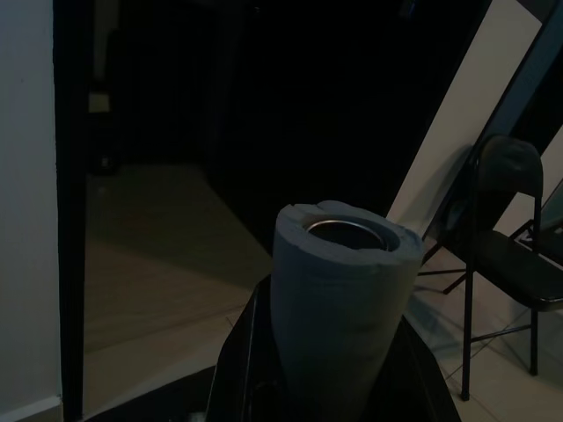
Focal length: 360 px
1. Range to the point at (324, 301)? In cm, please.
about 5.9 centimeters
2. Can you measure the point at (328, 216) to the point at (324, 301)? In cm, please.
about 2.2 centimeters
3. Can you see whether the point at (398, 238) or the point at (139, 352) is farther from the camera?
the point at (139, 352)
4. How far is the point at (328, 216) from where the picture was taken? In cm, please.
about 7.6 centimeters
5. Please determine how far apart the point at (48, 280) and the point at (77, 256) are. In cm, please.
about 5.2 centimeters
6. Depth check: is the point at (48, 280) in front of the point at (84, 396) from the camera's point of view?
yes
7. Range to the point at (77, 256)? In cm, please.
about 48.9 centimeters
